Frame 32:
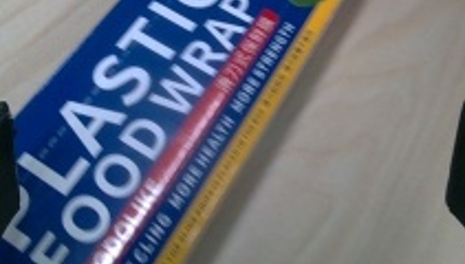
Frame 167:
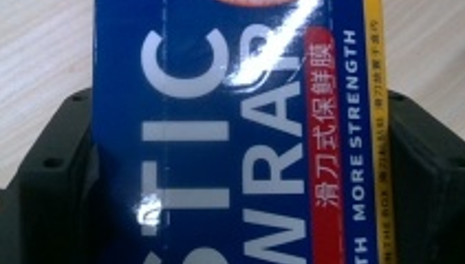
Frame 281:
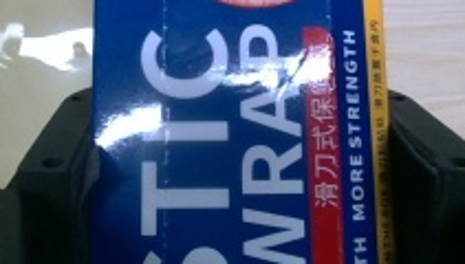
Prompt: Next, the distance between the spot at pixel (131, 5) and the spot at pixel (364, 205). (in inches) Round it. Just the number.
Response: 2

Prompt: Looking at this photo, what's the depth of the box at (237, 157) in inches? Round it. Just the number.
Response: 3

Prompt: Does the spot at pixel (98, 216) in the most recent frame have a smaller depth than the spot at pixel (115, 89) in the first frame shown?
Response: yes

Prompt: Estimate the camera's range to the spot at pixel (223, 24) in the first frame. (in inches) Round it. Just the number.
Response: 6

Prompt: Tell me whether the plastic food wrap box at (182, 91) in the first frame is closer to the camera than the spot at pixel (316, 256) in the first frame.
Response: yes

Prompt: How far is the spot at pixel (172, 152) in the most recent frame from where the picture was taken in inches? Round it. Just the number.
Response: 3

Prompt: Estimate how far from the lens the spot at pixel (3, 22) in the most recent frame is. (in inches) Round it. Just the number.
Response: 12

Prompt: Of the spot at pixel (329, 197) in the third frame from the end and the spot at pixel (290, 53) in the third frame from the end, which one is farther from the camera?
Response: spot at pixel (329, 197) in the third frame from the end

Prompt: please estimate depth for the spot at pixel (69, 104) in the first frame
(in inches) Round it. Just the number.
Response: 5

